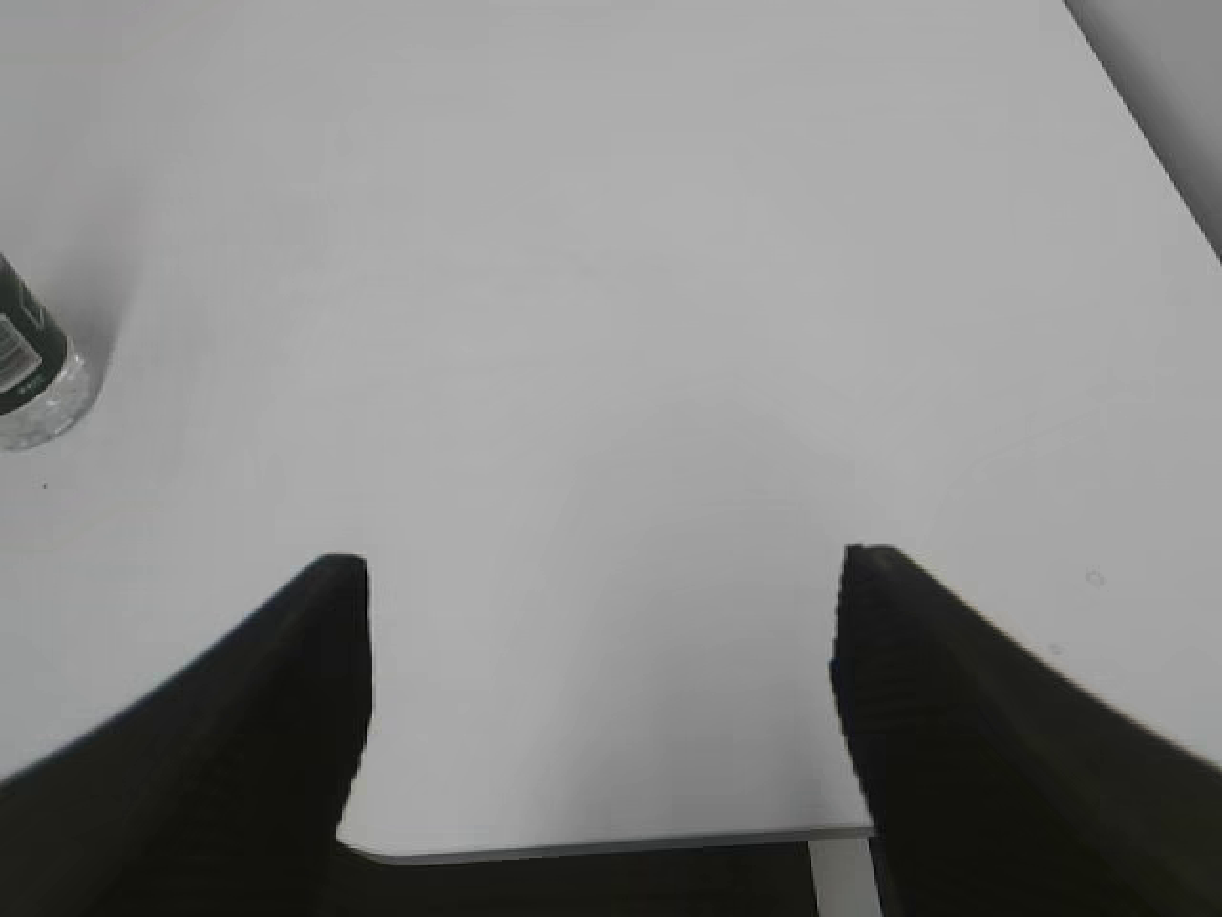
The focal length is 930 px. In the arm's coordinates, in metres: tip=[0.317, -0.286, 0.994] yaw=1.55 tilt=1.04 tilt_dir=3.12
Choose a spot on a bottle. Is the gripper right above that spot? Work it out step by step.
Bottle: at (44, 373)
Going straight down, the gripper lands at: (597, 907)
Offset right in the image ≈ -0.234 m
Offset up in the image ≈ 0.205 m
Image right, in the arm's axes = (cos(yaw), sin(yaw)) = (cos(1.55), sin(1.55)) = (0.021, 1.000)
Image up, in the arm's axes = (-sin(yaw), cos(yaw)) = (-1.000, 0.021)
Move = offset right · image right + offset up · image up = -0.234 · (0.021, 1.000) + 0.205 · (-1.000, 0.021) = (-0.210, -0.230) m
New position = tip + move = (0.317, -0.286) + (-0.210, -0.230) = (0.107, -0.516) m
Distance to move = √((-0.210)² + (-0.230)²) = 0.311 m
Lined up (within 0.02 m)? 0.311 ≥ 0.02, so no
